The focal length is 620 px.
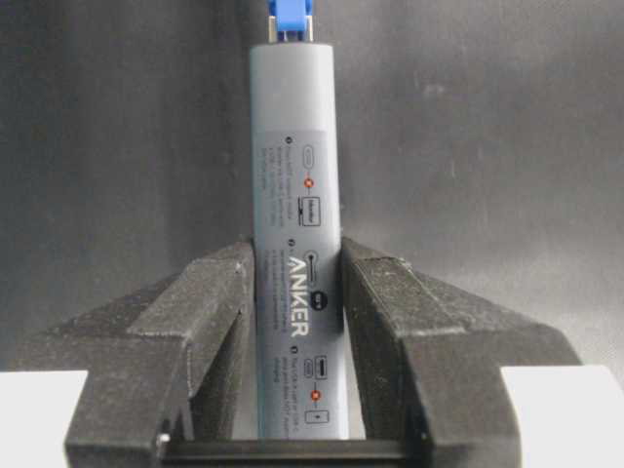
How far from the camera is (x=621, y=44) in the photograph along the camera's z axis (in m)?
0.195

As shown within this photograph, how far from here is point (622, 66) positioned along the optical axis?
195 millimetres

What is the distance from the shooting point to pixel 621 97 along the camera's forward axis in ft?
0.639
